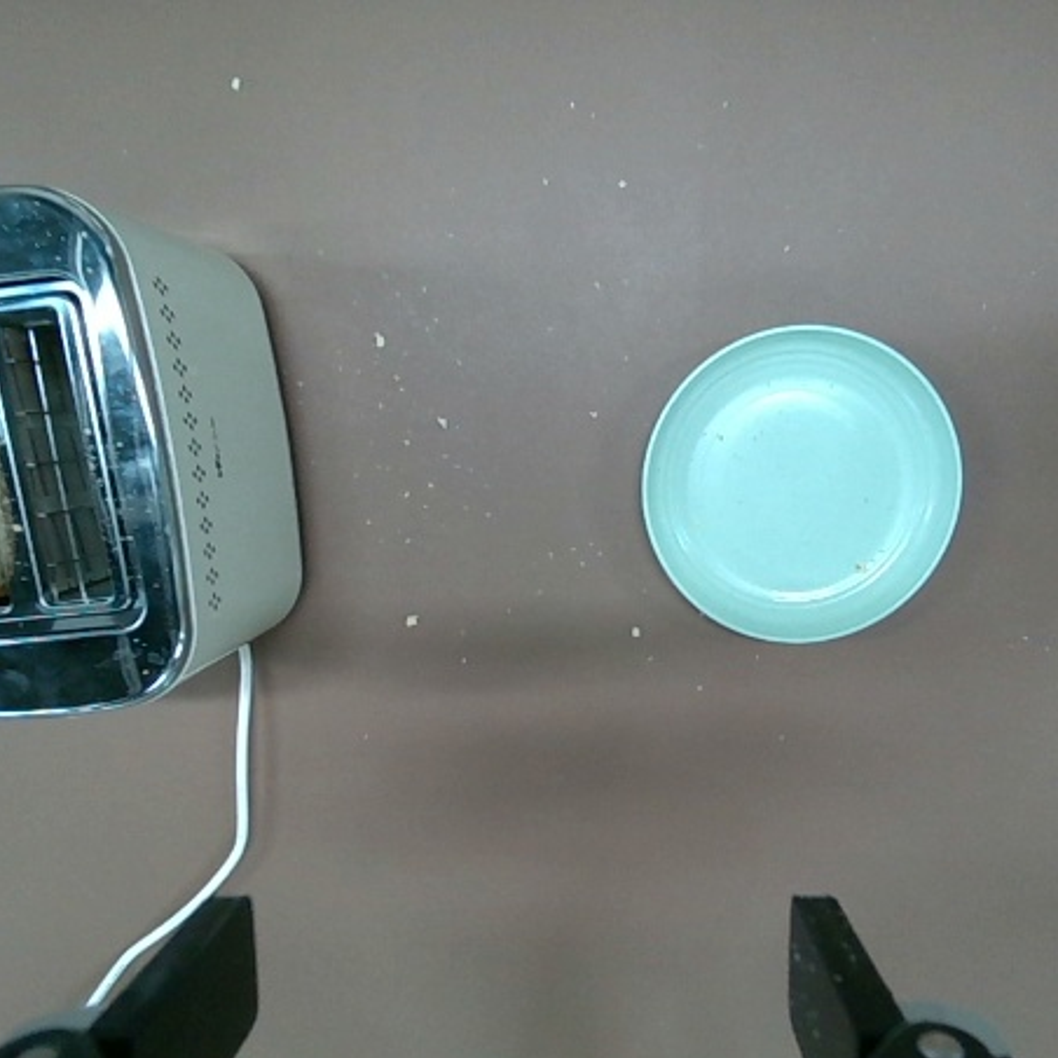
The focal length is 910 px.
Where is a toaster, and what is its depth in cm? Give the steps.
Location: (104, 340)
Edge pixels: (12, 189), (119, 705)
Size in the image = √((119 − 12)² + (705 − 189)²) = 527 px
True size ≈ 24.2 cm
Depth = focal length × true size ÷ size in the image = 910 × 24.2 ÷ 527 = 41.8 cm
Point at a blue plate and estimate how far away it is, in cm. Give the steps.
Location: (801, 466)
Edge pixels: (689, 597), (916, 370)
Size in the image = √((916 − 689)² + (597 − 370)²) = 321 px
True size ≈ 19.7 cm
Depth = focal length × true size ÷ size in the image = 910 × 19.7 ÷ 321 = 55.8 cm
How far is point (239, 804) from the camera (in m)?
0.64
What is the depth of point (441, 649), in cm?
61.8
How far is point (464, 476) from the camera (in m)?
0.60
